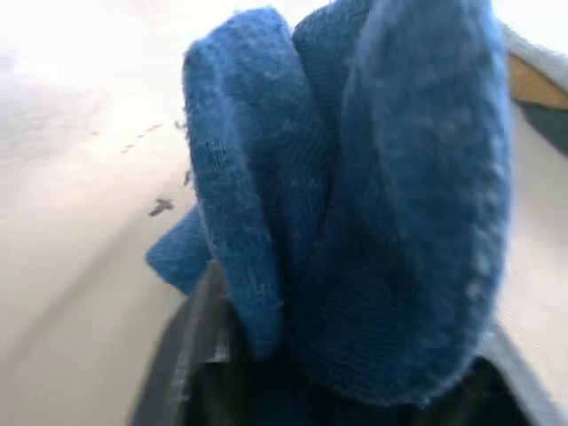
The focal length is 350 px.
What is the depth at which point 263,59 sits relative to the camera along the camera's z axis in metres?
0.070

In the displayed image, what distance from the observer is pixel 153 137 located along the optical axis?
0.457ft

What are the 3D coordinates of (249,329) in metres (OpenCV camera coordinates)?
(-0.006, 0.021, 0.064)

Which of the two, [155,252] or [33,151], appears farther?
[33,151]

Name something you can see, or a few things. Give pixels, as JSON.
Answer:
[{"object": "blue sock", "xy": [356, 221]}]

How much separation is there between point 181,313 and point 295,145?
0.040 meters

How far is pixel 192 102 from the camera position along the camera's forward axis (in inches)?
2.53

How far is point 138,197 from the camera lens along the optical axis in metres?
0.123

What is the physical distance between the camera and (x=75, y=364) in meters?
0.093

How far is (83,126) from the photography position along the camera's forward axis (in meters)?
0.144

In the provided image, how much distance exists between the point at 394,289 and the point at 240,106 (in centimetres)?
4.4

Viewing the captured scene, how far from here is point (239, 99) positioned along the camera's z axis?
0.068 metres

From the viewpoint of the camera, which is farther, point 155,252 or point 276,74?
point 155,252

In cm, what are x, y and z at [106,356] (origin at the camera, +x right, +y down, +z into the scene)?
(-4.7, 3.9, 9.4)

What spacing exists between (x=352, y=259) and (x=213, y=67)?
4.4 cm

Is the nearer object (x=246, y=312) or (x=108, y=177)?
(x=246, y=312)

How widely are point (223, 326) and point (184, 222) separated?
0.144 feet

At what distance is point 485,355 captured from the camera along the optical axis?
0.056m
